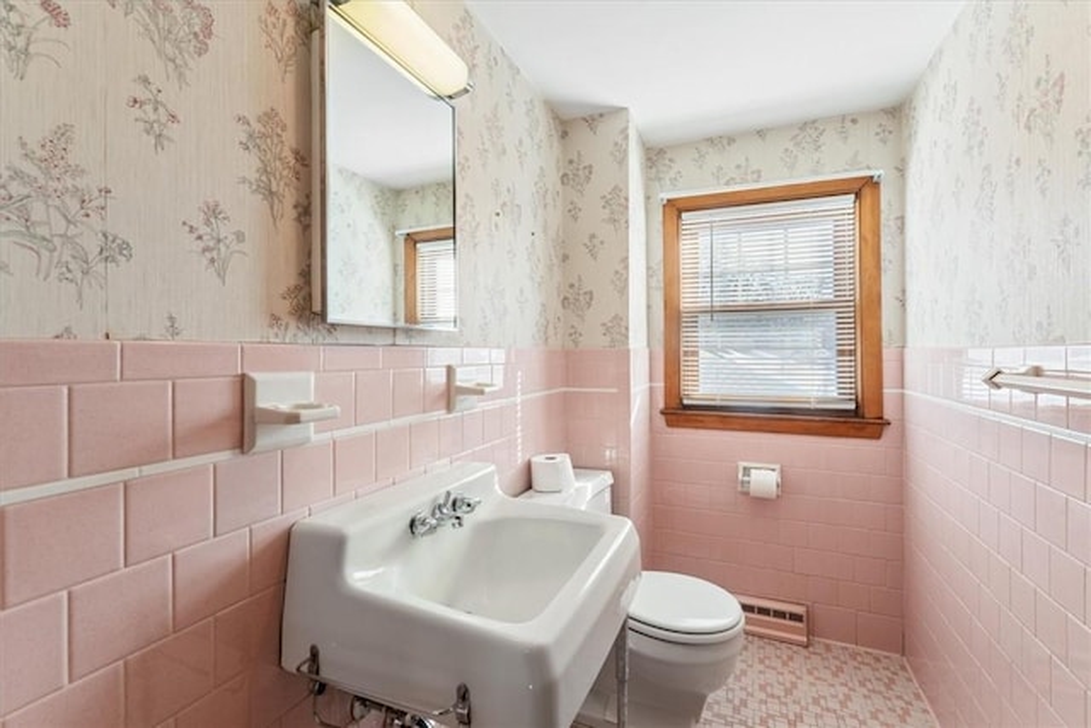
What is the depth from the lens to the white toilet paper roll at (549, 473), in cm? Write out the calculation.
Edges: (530, 472), (574, 472)
True size parallel to the image plane ≈ 15.6 cm
Size in the image = 574 - 530 = 44 px
Focal length ≈ 500 px
Depth = focal length * true size / size in the image = 500 * 15.6 / 44 = 177.3 cm
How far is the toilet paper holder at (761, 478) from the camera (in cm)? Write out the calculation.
Edges: (737, 480), (781, 480)
True size parallel to the image plane ≈ 19.3 cm
Size in the image = 781 - 737 = 44 px
Depth = focal length * true size / size in the image = 500 * 19.3 / 44 = 219.3 cm
